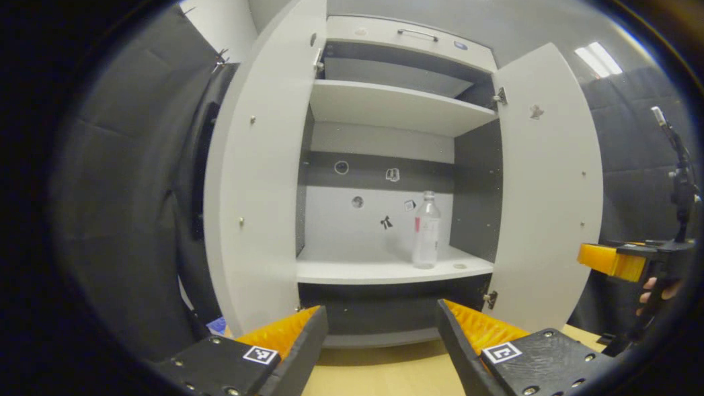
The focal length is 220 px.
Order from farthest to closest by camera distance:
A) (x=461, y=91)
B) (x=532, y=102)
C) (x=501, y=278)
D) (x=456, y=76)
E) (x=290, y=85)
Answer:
1. (x=461, y=91)
2. (x=456, y=76)
3. (x=501, y=278)
4. (x=532, y=102)
5. (x=290, y=85)

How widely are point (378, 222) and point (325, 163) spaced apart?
280 millimetres

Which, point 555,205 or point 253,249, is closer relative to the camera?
point 253,249

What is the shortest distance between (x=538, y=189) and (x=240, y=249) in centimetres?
51.0

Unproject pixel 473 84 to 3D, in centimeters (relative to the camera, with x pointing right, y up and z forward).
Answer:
(38.8, 43.2, 53.1)

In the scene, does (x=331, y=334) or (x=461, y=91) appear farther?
(x=461, y=91)

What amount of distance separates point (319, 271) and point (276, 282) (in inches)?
6.90

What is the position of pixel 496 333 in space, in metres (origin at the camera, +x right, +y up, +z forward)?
(0.077, -0.087, 0.075)

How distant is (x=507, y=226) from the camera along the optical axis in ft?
1.355

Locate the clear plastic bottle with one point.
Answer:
[427,231]

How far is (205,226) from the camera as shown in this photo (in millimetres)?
136

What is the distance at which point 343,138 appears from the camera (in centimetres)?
69.6

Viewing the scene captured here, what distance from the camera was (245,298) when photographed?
165 mm

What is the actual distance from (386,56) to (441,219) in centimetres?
63.1

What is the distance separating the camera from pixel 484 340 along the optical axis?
7.3 centimetres

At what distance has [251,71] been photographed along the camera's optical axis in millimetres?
140

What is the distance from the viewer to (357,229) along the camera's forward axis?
0.695 m

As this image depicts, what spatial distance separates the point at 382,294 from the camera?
2.207ft
